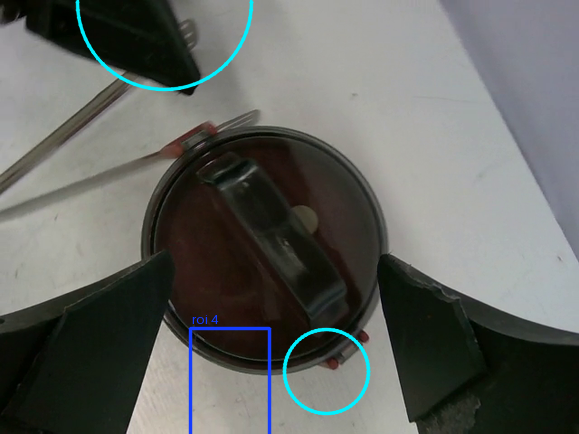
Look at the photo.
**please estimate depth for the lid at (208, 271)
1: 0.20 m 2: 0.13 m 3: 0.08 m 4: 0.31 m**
1

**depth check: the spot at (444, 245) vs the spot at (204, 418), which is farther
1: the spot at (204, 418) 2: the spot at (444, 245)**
2

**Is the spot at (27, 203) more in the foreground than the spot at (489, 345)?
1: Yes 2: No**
2

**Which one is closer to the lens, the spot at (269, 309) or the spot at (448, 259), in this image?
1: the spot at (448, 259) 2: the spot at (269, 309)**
2

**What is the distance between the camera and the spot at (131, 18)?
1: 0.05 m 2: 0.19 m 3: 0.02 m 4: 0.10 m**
2

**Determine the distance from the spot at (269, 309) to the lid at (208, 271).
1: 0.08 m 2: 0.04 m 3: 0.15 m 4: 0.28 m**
2

